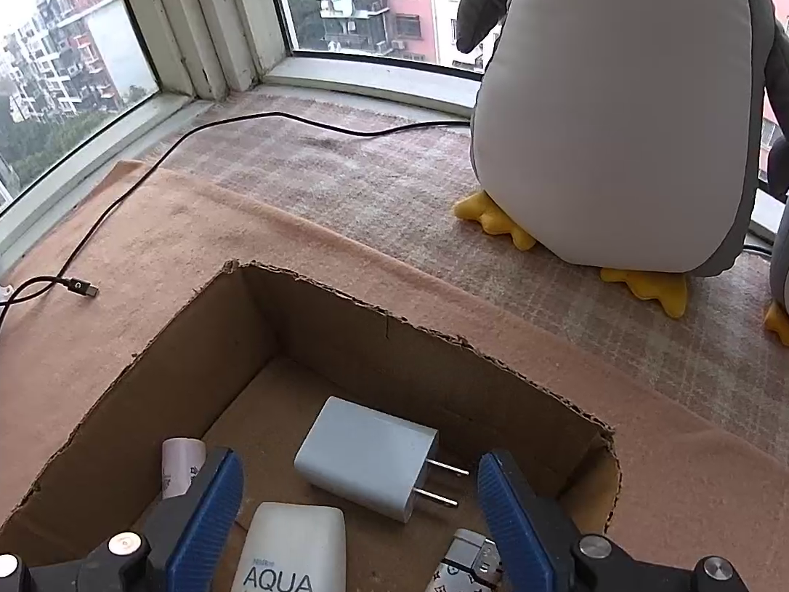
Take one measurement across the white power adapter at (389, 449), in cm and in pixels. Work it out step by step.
Actual span ≈ 3.5 cm
Opposite edges: (365, 506), (402, 419)
Apparent span = √((402 − 365)² + (506 − 419)²) = 95 px
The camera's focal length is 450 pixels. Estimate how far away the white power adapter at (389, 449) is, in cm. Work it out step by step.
Depth = focal length × actual span ÷ apparent span = 450 × 3.5 ÷ 95 = 16.6 cm
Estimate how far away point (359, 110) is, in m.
0.373
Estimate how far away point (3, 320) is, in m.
0.283
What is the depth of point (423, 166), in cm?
31.2
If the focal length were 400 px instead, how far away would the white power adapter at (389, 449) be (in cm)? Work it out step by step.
Depth = focal length × actual span ÷ apparent span = 400 × 3.5 ÷ 95 = 14.7 cm
